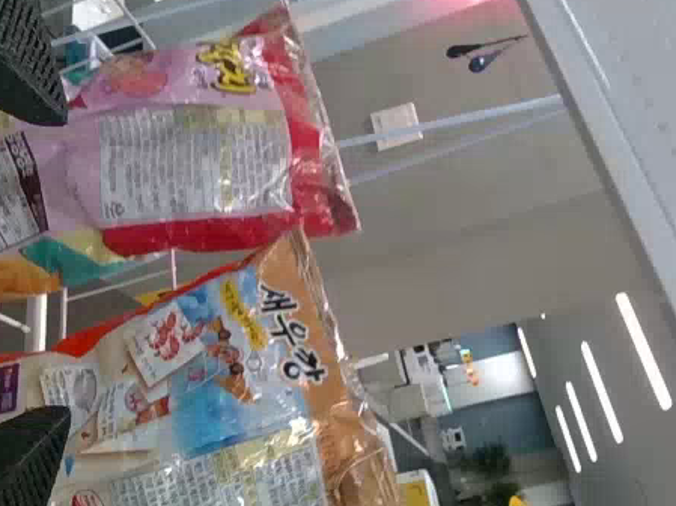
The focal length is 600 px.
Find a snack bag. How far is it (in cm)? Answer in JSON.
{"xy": [196, 146], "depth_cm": 30.8}
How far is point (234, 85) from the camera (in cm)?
32.1
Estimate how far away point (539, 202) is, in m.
1.344
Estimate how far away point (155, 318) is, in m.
0.282
